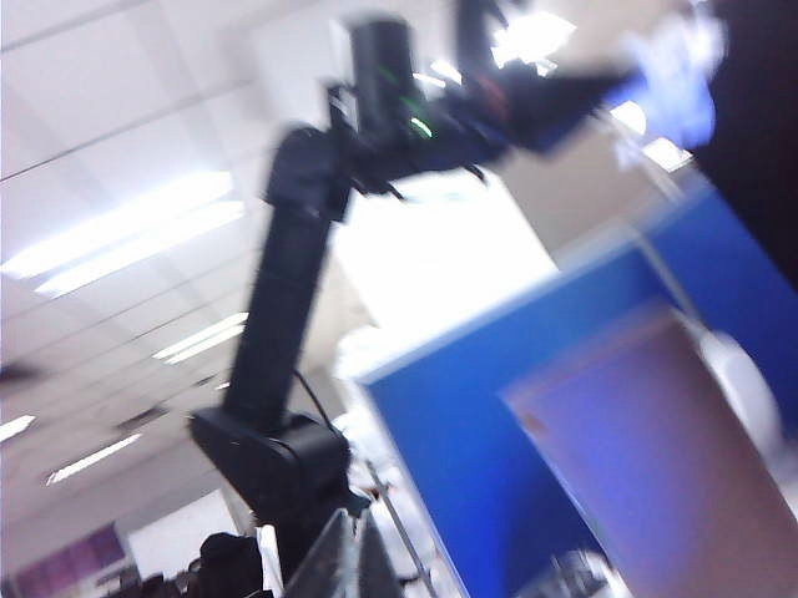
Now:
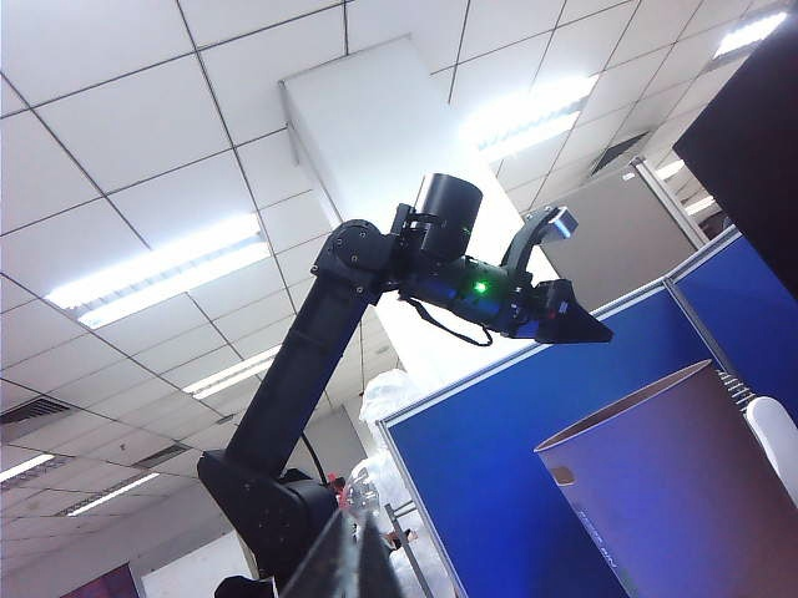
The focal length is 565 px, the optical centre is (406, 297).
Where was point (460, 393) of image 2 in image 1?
[437, 351]
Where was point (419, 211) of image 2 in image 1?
moved
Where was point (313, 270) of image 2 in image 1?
moved
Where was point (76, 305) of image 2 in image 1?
[42, 271]
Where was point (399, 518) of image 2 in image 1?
[379, 474]
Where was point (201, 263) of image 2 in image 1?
[171, 223]
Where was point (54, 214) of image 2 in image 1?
[13, 175]
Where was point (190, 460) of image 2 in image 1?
[172, 421]
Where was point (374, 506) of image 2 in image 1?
[355, 461]
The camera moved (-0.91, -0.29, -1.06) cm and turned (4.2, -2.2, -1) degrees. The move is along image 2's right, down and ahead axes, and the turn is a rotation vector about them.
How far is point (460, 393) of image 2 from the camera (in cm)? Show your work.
Match in image 1: (437, 351)
Lens distortion: small
Corrected for the turn = (437, 351) rotated by (-4.2, 2.2, 1) degrees = (458, 394)
Shift in x = 458 − 460 = -2 px, too small to triangulate
Depth ≈ 93.6 cm
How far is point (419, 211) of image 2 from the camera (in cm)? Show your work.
Match in image 1: it moved, so can't triangulate
Depth ≈ 52.3 cm
